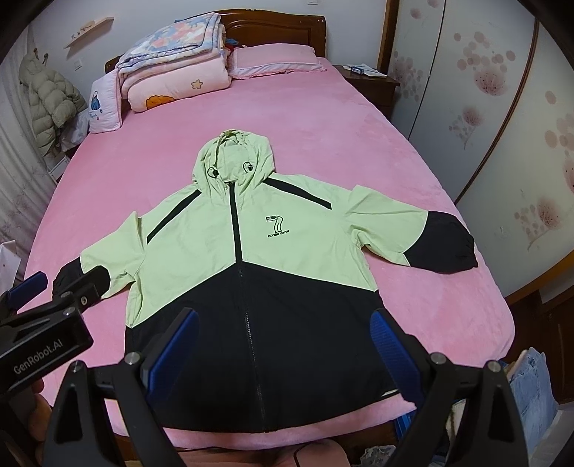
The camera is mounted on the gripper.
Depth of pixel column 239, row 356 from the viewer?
35.3 centimetres or so.

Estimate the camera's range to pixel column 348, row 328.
The depth is 38.2 centimetres.

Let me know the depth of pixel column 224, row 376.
The camera is 33.1 centimetres from pixel column 224, row 376.

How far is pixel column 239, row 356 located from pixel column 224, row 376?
It comes to 4.7 centimetres.

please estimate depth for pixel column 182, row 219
Somewhere near 54.8 centimetres.

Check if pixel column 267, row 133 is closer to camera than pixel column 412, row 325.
No

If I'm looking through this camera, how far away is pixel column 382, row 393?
Its depth is about 30.8 centimetres.

